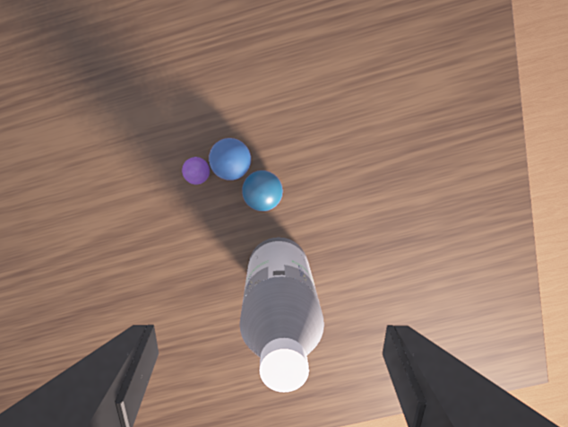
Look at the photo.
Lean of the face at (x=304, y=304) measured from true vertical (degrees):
27°
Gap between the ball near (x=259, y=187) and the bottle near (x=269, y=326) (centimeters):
4 centimeters
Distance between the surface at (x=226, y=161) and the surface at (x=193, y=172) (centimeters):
4 centimeters
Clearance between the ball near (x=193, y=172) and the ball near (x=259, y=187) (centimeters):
4 centimeters
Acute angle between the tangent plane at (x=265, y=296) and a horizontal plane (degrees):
63°
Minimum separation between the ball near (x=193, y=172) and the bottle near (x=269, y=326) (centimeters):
9 centimeters
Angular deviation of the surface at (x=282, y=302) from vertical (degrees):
27°
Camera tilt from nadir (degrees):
13°
